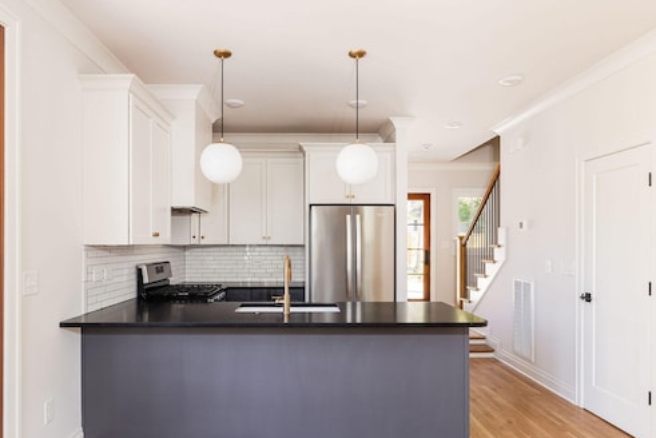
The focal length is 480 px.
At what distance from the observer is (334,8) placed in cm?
281

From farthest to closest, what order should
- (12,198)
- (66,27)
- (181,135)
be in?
1. (181,135)
2. (66,27)
3. (12,198)

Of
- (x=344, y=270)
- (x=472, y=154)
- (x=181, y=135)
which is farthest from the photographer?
(x=472, y=154)

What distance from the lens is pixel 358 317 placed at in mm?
2961

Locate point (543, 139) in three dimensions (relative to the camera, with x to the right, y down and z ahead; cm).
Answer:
(203, -74, 469)

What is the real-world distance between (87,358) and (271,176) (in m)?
2.85

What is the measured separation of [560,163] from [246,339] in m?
3.15

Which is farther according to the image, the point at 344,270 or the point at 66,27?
the point at 344,270

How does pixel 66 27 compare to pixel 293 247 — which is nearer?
pixel 66 27

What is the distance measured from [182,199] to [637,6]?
341 cm

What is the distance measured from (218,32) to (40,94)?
112cm

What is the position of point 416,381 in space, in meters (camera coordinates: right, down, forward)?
(0.57, 1.05, 3.08)

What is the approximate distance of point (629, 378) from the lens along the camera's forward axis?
3.40 m

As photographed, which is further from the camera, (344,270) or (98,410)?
(344,270)

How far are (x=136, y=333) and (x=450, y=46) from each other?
281 cm

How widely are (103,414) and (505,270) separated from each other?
428cm

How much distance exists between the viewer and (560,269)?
4.28 metres

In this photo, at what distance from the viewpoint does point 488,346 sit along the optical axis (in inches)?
228

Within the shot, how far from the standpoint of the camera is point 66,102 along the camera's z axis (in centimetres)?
283

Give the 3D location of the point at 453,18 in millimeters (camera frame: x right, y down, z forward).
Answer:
(738, -1183, 2947)

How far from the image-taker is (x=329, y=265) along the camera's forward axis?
4.83 m

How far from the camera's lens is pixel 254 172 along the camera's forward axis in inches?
209

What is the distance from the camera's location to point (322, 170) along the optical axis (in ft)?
16.5
